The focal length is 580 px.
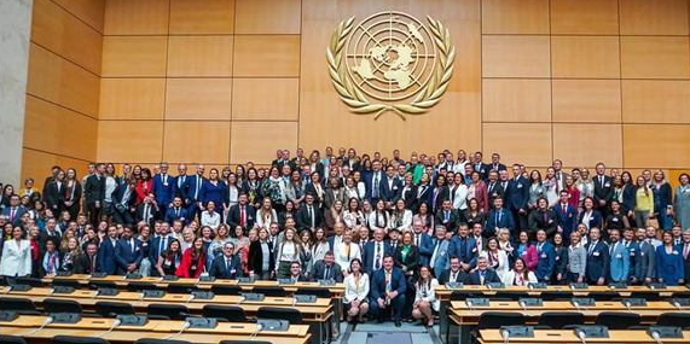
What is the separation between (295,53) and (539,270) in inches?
314

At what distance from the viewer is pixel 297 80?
45.9 feet

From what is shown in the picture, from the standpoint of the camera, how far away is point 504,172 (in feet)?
34.2

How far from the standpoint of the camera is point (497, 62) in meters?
13.7

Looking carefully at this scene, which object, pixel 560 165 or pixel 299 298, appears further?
pixel 560 165

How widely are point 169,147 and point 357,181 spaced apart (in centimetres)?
575

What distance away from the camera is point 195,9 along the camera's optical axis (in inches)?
567

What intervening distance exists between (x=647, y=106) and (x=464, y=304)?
9954 mm

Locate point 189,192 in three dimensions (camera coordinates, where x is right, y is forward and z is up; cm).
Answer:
(-294, 1101, -39)

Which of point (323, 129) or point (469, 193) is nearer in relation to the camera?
point (469, 193)

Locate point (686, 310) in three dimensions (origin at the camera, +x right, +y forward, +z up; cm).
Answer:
(347, 576, -141)

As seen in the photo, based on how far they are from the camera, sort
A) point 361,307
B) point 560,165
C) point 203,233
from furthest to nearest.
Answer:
1. point 560,165
2. point 203,233
3. point 361,307

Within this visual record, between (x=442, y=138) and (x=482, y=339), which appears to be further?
(x=442, y=138)

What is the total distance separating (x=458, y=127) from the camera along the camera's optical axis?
535 inches

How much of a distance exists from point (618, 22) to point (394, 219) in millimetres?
8121

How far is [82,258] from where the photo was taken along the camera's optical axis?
9.21 meters

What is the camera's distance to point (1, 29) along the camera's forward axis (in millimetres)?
11006

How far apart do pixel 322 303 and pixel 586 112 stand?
997cm

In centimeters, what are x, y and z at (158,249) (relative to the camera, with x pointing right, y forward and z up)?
(-296, 931, -123)

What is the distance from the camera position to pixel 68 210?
10697 millimetres

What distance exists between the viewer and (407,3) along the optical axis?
13.9 meters

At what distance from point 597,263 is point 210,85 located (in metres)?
9.65

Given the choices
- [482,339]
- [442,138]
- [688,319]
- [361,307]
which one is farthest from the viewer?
[442,138]
